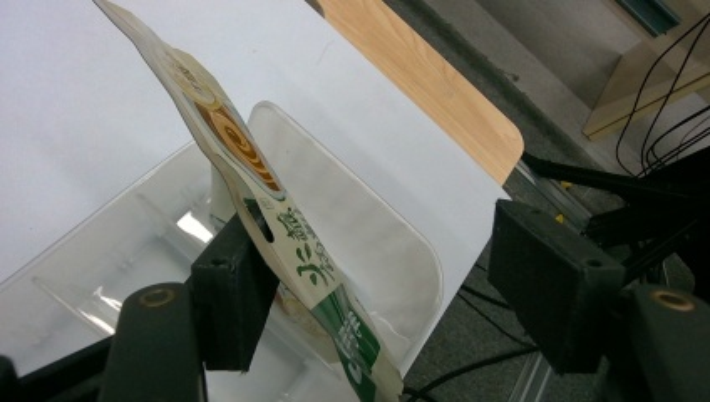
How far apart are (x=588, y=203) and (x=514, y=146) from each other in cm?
106.5

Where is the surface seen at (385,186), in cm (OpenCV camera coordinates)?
(2.4, -1.1, 27.9)

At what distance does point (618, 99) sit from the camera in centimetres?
127.7

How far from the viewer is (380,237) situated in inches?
8.84

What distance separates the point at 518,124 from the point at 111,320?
129.4cm

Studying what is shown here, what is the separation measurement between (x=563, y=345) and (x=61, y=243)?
0.620ft

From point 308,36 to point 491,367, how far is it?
0.971 metres

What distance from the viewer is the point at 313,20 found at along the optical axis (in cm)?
30.7

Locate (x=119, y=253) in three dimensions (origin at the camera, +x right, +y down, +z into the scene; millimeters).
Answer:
(-134, 30, 206)

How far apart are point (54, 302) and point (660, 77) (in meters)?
1.438

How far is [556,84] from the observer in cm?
136.5

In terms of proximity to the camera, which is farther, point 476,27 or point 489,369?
point 476,27

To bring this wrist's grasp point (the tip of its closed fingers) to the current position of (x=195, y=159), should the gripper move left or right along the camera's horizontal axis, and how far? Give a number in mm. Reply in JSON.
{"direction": "left", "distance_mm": 98}

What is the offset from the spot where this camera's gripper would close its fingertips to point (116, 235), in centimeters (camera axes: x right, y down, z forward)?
(-13.5, 1.2, 7.9)

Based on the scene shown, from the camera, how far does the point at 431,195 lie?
291 mm

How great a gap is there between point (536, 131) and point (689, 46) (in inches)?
16.84

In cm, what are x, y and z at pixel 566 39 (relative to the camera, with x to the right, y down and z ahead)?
(86.8, -65.8, 147.4)

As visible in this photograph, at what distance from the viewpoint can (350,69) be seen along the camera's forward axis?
30.3 cm

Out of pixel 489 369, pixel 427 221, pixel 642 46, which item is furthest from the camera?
pixel 642 46

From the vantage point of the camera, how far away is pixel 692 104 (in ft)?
4.860

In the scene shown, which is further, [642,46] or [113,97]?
[642,46]

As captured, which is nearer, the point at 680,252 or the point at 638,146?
the point at 680,252

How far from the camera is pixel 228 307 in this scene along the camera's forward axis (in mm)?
70

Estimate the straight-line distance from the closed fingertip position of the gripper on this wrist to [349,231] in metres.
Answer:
0.124

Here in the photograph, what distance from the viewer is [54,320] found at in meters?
0.188

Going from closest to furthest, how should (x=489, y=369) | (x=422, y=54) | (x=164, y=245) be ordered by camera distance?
1. (x=164, y=245)
2. (x=422, y=54)
3. (x=489, y=369)

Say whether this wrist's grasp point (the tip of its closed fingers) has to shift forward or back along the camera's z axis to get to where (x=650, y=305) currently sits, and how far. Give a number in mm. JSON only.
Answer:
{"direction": "back", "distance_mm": 52}
